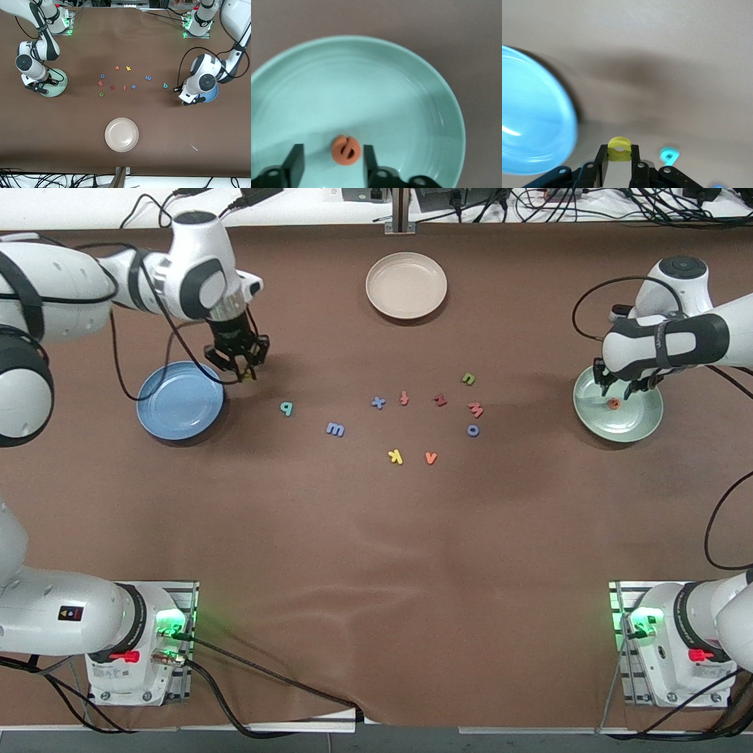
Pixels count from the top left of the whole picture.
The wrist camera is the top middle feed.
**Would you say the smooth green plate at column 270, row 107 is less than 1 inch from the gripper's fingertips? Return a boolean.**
false

